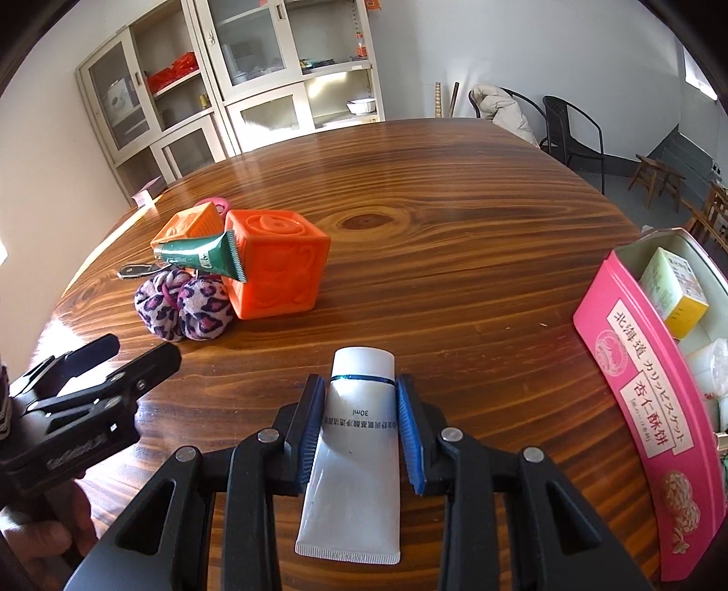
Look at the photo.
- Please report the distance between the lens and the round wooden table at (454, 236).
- 21.4 cm
